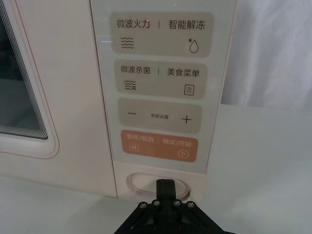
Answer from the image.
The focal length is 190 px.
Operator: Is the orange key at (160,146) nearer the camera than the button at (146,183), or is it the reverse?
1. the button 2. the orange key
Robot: 2.
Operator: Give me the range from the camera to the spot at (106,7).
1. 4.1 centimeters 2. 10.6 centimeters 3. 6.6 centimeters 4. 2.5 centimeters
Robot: 2.
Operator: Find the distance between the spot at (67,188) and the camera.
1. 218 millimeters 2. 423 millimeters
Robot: 1.
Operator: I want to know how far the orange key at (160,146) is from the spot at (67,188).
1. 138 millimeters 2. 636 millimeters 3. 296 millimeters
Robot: 1.
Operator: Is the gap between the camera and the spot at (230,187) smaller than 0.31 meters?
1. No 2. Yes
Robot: 2.
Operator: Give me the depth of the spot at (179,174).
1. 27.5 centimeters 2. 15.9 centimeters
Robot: 2.
